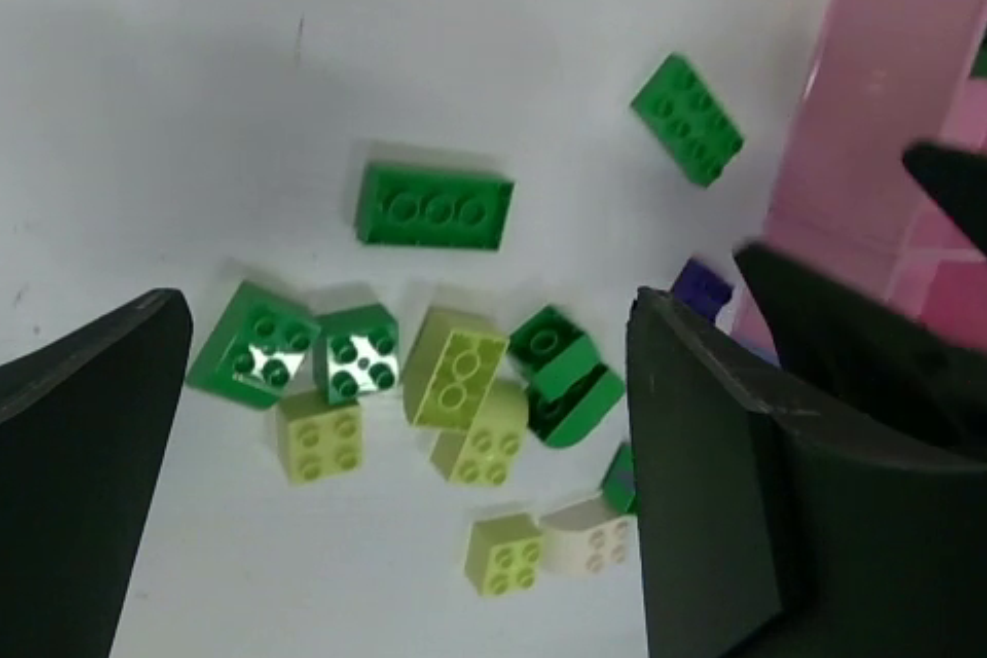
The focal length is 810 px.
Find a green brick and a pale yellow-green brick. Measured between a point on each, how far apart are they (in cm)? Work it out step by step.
Green brick: at (673, 103), depth: about 36.5 cm
Pale yellow-green brick: at (455, 360), depth: about 34.5 cm
Offset in the image plane: about 15.0 cm
Depth offset = 36.5 - 34.5 = 2.0 cm
Straight-line distance = sqrt(offset in the image plane^2 + depth offset^2) = sqrt(15.0^2 + 2.0^2) = 15.1 cm
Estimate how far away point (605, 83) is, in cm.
35.7
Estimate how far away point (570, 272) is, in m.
0.385
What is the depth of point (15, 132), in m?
0.263
